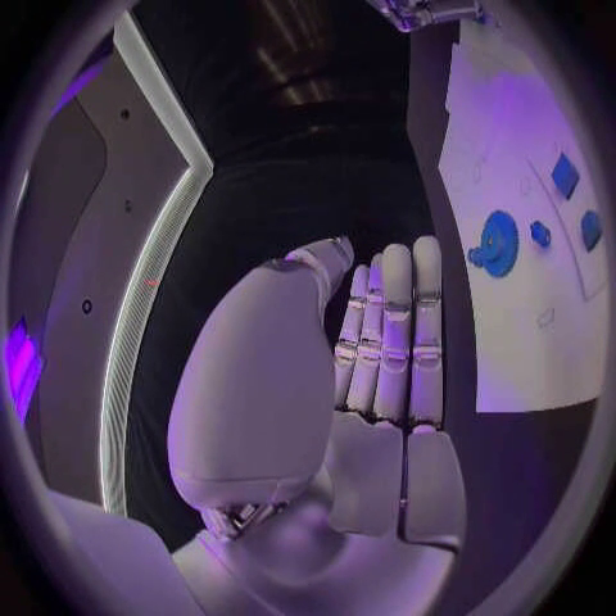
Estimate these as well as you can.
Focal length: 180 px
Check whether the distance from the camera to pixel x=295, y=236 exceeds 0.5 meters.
yep
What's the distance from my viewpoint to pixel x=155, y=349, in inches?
37.3 inches from the camera.
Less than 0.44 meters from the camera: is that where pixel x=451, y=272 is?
yep
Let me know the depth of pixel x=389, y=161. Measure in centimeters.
About 75.1 centimeters.
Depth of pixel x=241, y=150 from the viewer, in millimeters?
1148 millimeters.
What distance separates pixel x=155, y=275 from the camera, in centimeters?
Roughly 109.4 centimeters.
